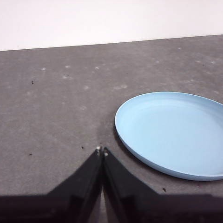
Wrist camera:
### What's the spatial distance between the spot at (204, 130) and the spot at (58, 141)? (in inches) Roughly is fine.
They're about 9 in apart.

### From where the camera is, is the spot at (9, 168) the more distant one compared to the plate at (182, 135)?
nope

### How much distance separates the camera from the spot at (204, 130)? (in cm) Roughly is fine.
Somewhere near 34 cm.

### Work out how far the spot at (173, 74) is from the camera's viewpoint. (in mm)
Its depth is about 545 mm.

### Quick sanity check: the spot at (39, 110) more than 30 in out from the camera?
nope

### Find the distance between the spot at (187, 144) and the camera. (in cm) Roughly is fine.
Looks like 31 cm.

